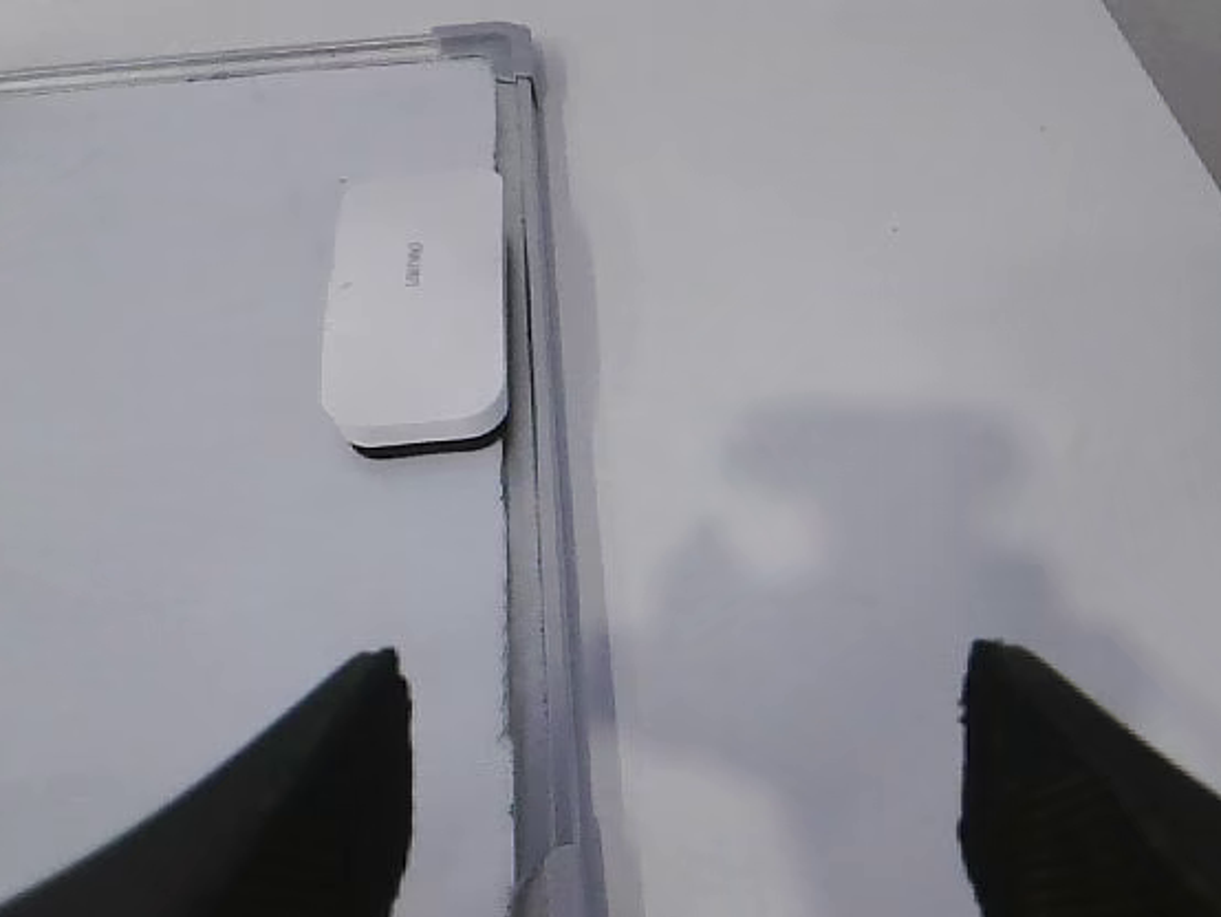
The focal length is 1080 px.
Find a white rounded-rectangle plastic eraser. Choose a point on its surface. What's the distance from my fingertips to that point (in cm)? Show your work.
Where the fingertips would meet: at (682, 715), depth ≈ 12.1 cm
White rounded-rectangle plastic eraser: at (415, 303), depth ≈ 37.8 cm
Forward = object depth - fingertip depth = 37.8 - 12.1 = 25.7 cm
Right of the fingertips ≈ -9.6 cm
Down from the fingertips ≈ -9.0 cm
Straight-line distance = √(forward² + right² + down²) = √(25.7² + (-9.6)² + (-9.0)²) = 28.9 cm
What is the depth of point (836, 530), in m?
0.365
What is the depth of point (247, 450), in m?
0.381
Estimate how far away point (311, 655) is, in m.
0.332
